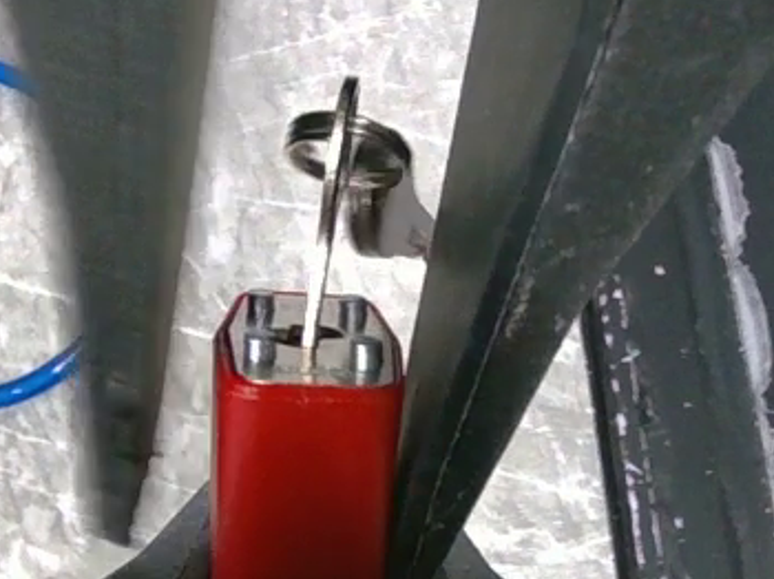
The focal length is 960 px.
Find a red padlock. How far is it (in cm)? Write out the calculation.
Pixel: (308, 401)
Edges: (213, 475), (392, 480)
Apparent size = √((392 − 213)² + (480 − 475)²) = 179 px
Physical size ≈ 1.8 cm
Depth = focal length × physical size ÷ apparent size = 960 × 1.8 ÷ 179 = 9.7 cm
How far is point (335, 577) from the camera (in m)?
0.098
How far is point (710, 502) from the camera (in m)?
0.425
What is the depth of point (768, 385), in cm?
42.9
